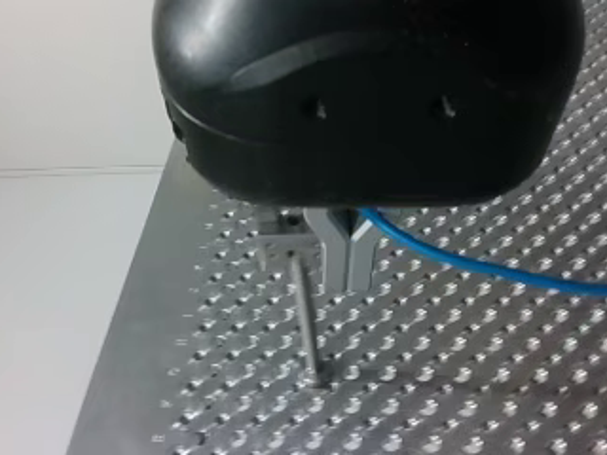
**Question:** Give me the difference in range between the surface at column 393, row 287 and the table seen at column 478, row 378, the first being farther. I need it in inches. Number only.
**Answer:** 2.0

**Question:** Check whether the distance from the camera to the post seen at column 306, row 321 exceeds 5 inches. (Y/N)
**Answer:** Y.

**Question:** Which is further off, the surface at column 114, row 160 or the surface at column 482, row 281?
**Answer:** surface at column 114, row 160

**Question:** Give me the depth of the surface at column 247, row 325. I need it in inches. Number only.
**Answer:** 13.9

